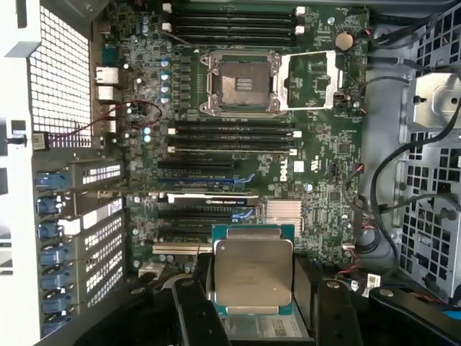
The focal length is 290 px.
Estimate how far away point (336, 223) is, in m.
0.355
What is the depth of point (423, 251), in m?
0.321
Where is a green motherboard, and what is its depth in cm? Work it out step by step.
Position in the image: (253, 140)
Opposite edges: (122, 135), (361, 139)
Size in the image = √((361 − 122)² + (139 − 135)²) = 239 px
Real size ≈ 28.5 cm
Distance from the camera = focal length × real size / size in the image = 290 × 28.5 / 239 = 34.6 cm
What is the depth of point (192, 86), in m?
0.335
